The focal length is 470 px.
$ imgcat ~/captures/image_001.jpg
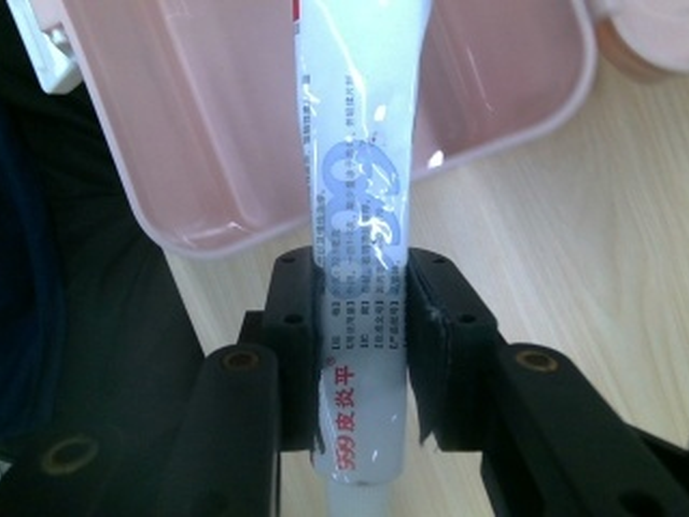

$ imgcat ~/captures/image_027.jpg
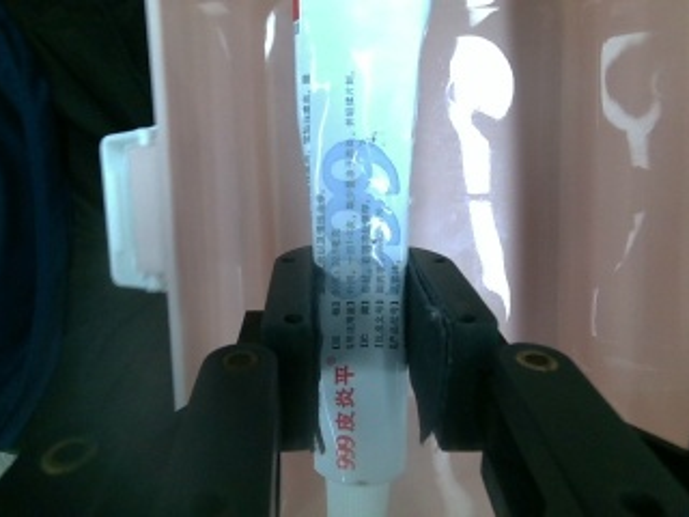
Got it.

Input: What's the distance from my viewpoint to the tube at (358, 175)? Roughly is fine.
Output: around 9 centimetres
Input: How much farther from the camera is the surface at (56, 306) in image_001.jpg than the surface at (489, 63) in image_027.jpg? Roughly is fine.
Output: 9 centimetres
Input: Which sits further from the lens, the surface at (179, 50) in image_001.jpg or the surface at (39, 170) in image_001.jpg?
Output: the surface at (39, 170) in image_001.jpg
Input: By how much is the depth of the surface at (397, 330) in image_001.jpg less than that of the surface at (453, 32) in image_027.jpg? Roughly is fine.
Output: 14 centimetres
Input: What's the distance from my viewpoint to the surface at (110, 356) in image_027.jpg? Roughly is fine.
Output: around 31 centimetres
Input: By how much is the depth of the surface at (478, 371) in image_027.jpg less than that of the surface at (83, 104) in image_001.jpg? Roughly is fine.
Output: 27 centimetres
